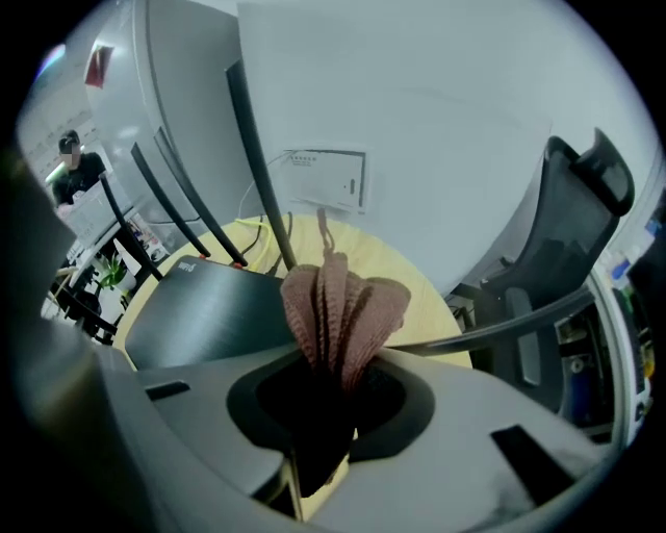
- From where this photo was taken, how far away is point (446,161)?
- Roughly 316 mm.
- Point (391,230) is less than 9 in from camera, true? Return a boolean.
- False
